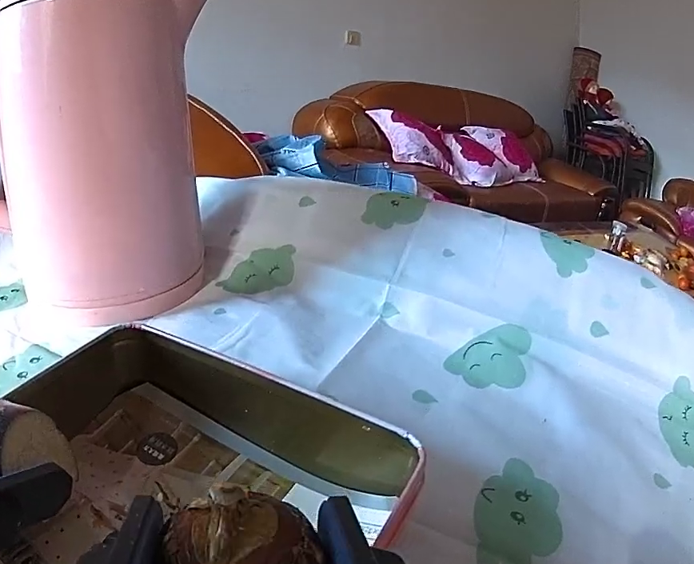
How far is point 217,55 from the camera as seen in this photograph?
2.29 m

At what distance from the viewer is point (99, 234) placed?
0.28m

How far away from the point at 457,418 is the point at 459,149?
2511 millimetres

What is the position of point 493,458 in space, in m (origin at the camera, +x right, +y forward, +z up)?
(0.075, 0.222, -0.082)

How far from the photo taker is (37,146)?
24.8cm

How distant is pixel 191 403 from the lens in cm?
21.7

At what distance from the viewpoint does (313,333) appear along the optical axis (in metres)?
0.30

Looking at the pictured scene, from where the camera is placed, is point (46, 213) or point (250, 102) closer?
point (46, 213)

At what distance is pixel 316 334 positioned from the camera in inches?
11.83

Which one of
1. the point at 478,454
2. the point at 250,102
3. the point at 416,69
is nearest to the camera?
the point at 478,454

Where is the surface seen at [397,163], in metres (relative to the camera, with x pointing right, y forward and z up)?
(0.246, 2.217, 0.545)

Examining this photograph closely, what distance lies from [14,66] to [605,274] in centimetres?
40.7

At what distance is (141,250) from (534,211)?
258.0 cm

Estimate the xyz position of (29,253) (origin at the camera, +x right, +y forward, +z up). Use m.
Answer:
(-0.209, 0.281, 0.028)

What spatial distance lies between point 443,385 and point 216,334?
13.8 cm

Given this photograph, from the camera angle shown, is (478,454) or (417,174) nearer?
(478,454)

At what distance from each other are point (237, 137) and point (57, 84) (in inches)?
41.40

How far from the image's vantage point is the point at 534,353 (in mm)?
301

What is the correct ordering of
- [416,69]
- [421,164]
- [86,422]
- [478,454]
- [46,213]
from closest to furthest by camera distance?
[86,422], [478,454], [46,213], [421,164], [416,69]

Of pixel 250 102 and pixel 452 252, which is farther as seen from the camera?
pixel 250 102

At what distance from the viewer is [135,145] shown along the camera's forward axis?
0.27m

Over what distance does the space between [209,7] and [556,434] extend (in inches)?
100.41

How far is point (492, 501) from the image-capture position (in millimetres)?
198
